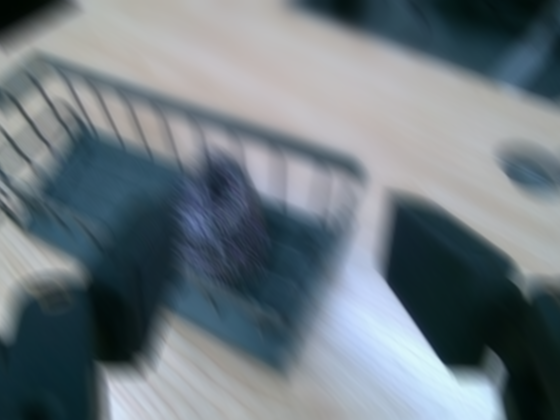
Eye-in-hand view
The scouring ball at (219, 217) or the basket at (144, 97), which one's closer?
scouring ball
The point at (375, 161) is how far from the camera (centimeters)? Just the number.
32.8
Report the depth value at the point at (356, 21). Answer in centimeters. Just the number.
158.8
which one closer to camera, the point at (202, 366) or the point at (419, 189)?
point at (202, 366)
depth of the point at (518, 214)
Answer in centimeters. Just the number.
30.0
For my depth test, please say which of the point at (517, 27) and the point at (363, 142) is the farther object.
point at (517, 27)
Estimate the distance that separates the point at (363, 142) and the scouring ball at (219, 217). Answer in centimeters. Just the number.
20.0
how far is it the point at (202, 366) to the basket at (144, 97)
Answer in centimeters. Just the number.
17.1
